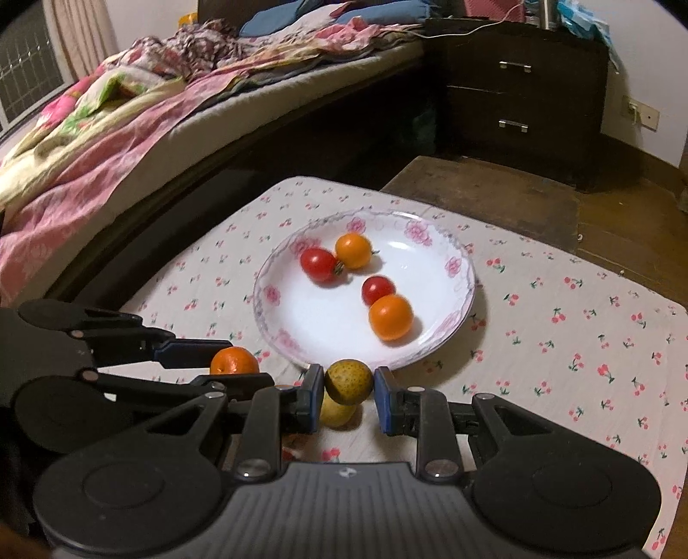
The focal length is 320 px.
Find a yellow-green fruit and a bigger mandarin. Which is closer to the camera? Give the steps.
Yellow-green fruit: pixel (349, 377), depth ≈ 13.9 cm
Bigger mandarin: pixel (390, 315), depth ≈ 23.2 cm
Compare the depths: 13.9 < 23.2
Closer: yellow-green fruit
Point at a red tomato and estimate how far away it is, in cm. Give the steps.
Pixel: (378, 286)
Opposite edges: (361, 295), (390, 280)
Apparent size = √((390 − 361)² + (295 − 280)²) = 33 px
Real size ≈ 2.6 cm
Distance = focal length × real size / apparent size = 320 × 2.6 / 33 = 25.2 cm
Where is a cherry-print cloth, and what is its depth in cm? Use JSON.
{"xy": [569, 340], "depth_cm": 21.9}
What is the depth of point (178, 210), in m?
0.384
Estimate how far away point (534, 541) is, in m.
0.033
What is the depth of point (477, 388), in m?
0.215
